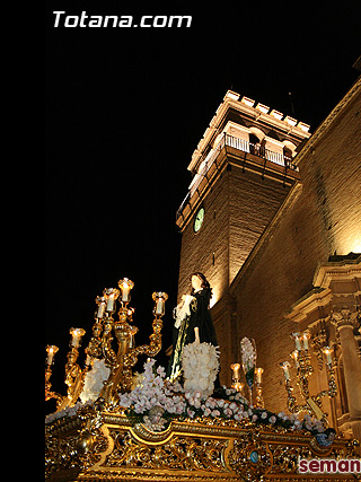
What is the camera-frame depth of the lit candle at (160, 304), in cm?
568.0
